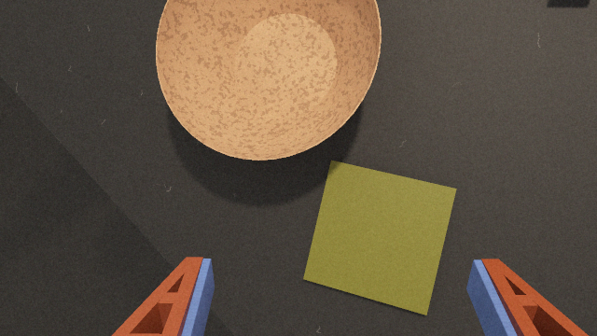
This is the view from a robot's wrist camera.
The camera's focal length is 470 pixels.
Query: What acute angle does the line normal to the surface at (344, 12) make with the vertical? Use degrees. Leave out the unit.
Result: 53
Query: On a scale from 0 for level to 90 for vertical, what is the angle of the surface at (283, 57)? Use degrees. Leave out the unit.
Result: 0
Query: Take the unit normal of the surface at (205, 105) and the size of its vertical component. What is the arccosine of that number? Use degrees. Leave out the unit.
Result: 56
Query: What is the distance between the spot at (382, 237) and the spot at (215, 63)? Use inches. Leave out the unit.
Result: 8.0
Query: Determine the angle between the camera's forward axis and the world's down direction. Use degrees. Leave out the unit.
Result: 13
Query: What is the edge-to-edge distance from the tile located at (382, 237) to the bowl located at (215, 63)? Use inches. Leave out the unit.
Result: 1.4
